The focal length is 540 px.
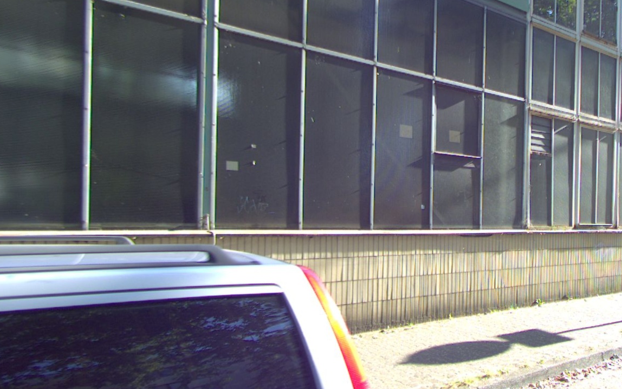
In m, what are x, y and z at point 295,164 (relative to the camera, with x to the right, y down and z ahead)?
(-0.15, -0.31, 5.80)

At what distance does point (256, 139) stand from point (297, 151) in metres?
0.52

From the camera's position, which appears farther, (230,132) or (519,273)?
(519,273)

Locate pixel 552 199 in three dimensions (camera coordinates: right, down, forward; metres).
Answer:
(3.86, 0.07, 8.20)

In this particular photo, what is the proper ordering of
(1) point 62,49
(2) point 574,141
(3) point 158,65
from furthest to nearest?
(2) point 574,141 → (3) point 158,65 → (1) point 62,49

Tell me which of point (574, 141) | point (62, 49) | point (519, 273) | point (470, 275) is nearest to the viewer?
point (62, 49)

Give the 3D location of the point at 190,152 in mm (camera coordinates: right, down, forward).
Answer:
(-1115, -380, 5261)

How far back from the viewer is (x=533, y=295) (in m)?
7.81

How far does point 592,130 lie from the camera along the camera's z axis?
9286 millimetres

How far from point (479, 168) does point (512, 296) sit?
2.20 metres

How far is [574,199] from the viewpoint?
8.57m

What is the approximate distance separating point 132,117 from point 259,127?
1.20 meters

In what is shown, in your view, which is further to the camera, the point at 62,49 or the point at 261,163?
the point at 261,163

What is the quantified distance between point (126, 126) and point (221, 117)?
2.88 ft

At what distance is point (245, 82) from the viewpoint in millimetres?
5498

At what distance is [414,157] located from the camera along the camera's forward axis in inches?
264

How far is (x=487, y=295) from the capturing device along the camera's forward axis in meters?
7.24

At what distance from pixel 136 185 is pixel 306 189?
5.72 ft

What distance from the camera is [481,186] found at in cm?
738

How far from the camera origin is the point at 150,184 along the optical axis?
507 centimetres

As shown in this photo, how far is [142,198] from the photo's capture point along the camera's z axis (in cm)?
504

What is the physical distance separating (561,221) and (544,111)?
5.73 ft
